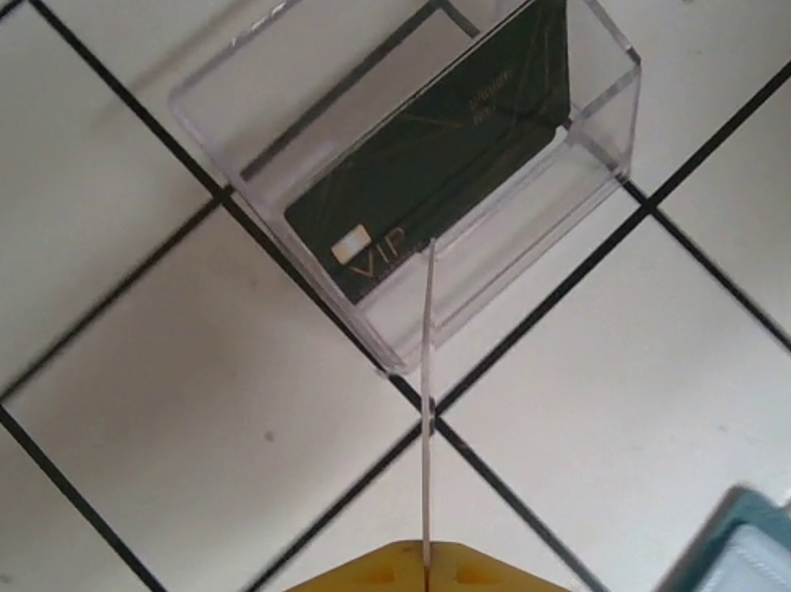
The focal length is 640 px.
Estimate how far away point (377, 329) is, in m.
0.205
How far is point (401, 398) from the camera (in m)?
0.205
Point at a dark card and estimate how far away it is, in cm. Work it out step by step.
Position in the image: (471, 128)
Endpoints: (317, 258), (566, 47)
Apparent span = √((566 - 317)² + (258 - 47)²) = 326 px
Real span ≈ 9.4 cm
Depth = focal length · real span / apparent span = 640 · 9.4 / 326 = 18.5 cm
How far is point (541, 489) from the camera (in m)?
0.202
